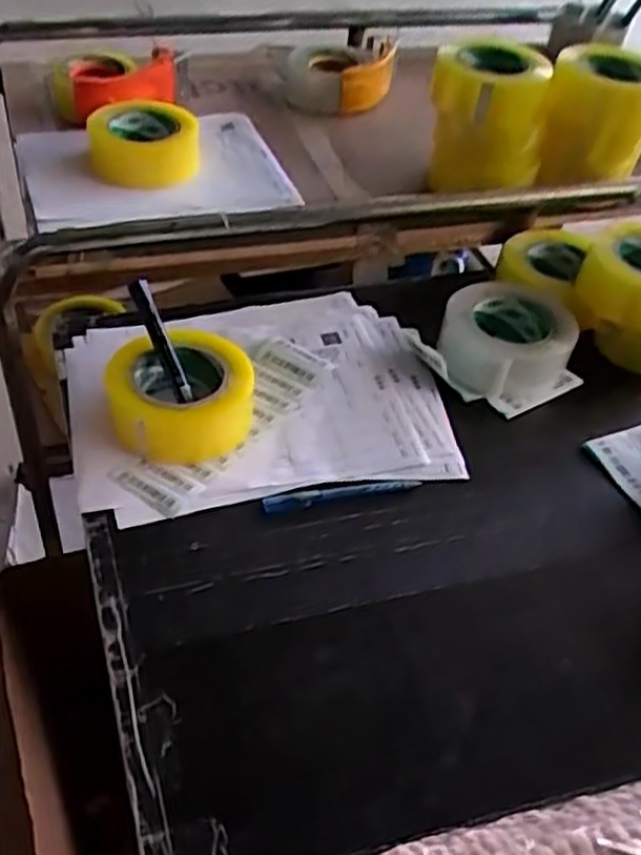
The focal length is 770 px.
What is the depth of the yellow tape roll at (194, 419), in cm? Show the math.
Opposite edges: (103, 385), (255, 385)
True span ≈ 13.1 cm
Span in pixels = 255 - 103 = 152 px
Distance from the camera = focal length × true span / span in pixels = 770 × 13.1 / 152 = 66.4 cm
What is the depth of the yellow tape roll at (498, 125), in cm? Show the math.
Opposite edges: (488, 38), (488, 190)
True span ≈ 18.0 cm
Span in pixels = 190 - 38 = 152 px
Distance from the camera = focal length × true span / span in pixels = 770 × 18.0 / 152 = 91.2 cm
